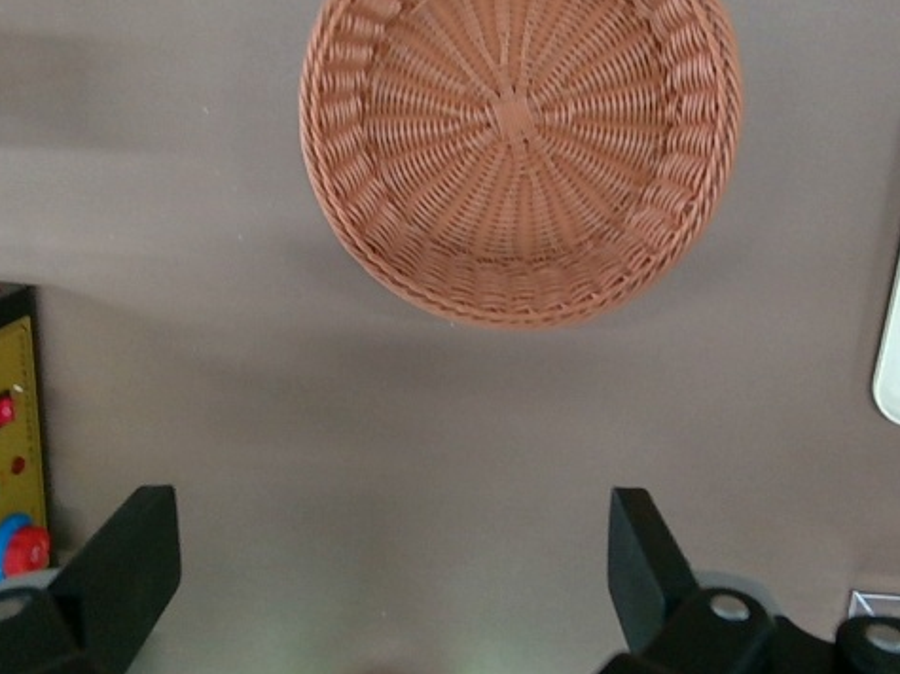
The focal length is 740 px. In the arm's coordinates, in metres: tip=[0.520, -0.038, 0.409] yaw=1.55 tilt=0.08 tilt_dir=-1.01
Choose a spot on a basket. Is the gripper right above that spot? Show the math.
Basket: at (520, 105)
Spot straight below the gripper: (469, 223)
Error right in the image ≈ 0.037 m
Error up in the image ≈ 0.086 m
Image right, in the arm's axes = (cos(yaw), sin(yaw)) = (cos(1.55), sin(1.55)) = (0.021, 1.000)
Image up, in the arm's axes = (-sin(yaw), cos(yaw)) = (-1.000, 0.021)
Move = error right · image right + error up · image up = 0.037 · (0.021, 1.000) + 0.086 · (-1.000, 0.021) = (-0.085, 0.039) m
Goal = tip + move = (0.520, -0.038) + (-0.085, 0.039) = (0.435, 0.001) m
Length of the move = √((-0.085)² + 0.039²) = 0.094 m
Lined up (within 0.02 m)? 0.094 ≥ 0.02, so no
